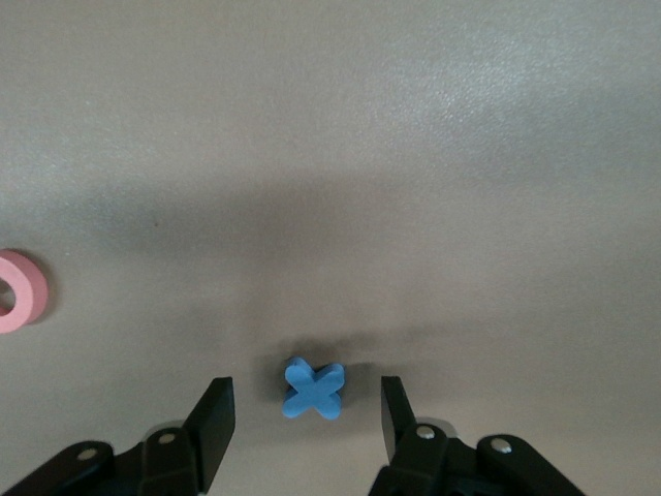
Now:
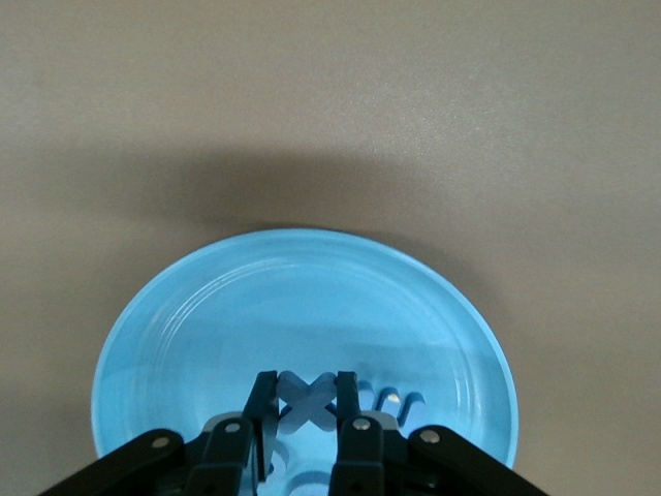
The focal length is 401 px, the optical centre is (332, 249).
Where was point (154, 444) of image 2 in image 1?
on the gripper
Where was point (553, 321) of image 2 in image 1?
out of view
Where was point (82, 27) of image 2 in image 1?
out of view
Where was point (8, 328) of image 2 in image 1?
[647, 249]
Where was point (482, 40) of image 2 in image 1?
out of view
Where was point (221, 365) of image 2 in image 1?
out of view
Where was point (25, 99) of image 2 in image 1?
out of view
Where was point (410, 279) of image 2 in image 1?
out of view
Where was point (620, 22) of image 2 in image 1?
out of view
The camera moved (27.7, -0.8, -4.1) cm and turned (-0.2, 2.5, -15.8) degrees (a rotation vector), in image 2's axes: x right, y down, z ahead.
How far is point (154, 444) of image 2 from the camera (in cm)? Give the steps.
In image 1: it moves with the camera, so can't triangulate
Depth by eye ~ 10.6 cm
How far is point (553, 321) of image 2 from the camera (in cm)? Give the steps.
In image 1: out of view, so can't triangulate
Depth by eye ~ 19.3 cm
